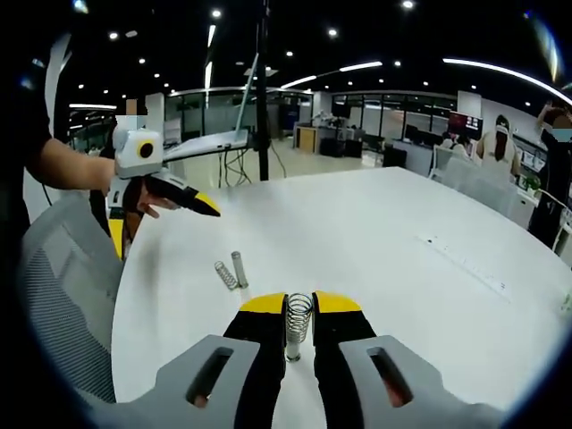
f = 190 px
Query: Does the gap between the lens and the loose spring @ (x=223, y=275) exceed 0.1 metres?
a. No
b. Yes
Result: b
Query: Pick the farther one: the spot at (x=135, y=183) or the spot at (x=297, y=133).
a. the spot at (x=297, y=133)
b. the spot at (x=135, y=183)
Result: a
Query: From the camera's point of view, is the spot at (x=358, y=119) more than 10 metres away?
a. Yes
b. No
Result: b
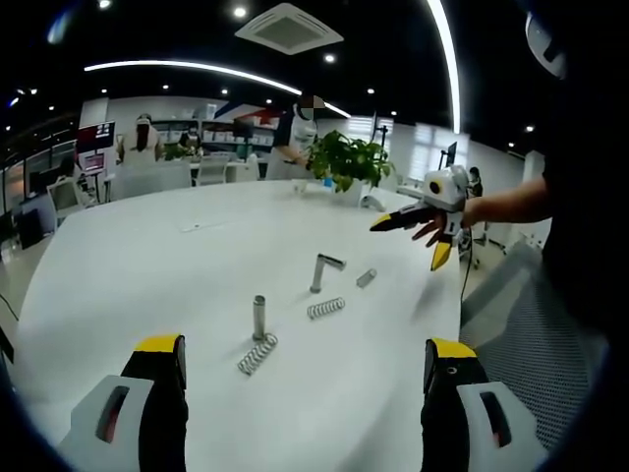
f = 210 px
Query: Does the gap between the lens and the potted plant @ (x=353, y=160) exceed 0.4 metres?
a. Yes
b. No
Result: a
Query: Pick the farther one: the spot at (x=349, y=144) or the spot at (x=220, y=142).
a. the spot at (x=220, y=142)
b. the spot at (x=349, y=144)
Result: a
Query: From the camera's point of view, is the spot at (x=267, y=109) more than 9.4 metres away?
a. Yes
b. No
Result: b
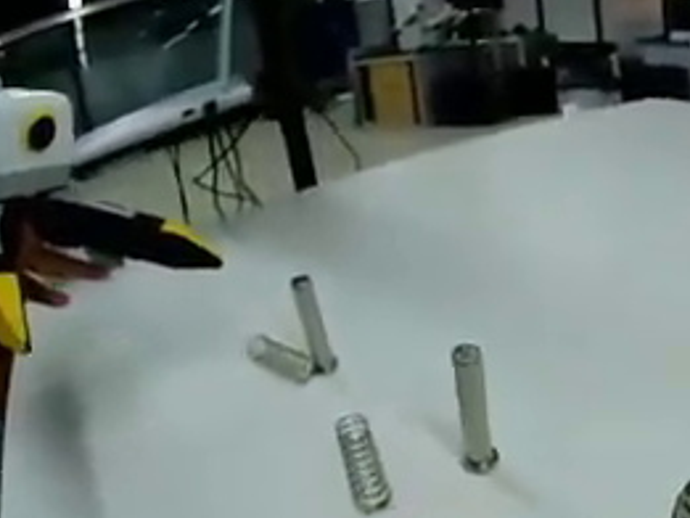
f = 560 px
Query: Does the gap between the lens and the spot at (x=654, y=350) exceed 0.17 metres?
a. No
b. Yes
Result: b
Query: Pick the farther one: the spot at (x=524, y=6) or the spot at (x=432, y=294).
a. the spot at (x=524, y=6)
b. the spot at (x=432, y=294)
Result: a
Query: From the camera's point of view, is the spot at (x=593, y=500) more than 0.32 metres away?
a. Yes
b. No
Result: b
